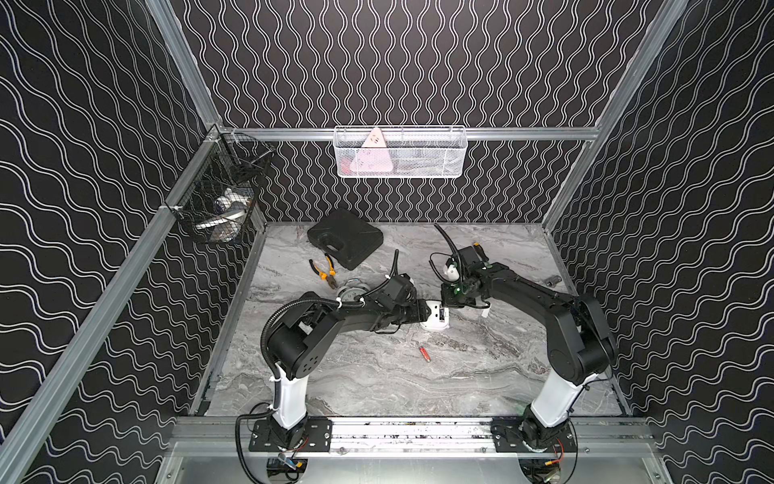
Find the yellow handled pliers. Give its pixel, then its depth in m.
(330, 278), 1.055 m
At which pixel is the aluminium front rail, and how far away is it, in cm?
(353, 438), 77.0 cm
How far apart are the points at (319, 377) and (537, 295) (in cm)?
62.0
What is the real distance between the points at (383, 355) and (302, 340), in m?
0.431
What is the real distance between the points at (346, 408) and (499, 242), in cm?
80.5
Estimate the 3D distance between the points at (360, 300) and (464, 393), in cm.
42.5
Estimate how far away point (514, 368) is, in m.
0.871
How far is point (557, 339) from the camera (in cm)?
48.6
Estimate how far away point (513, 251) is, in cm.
115.1
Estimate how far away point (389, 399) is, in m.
0.820
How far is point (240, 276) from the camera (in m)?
1.121
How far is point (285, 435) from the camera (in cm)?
63.1
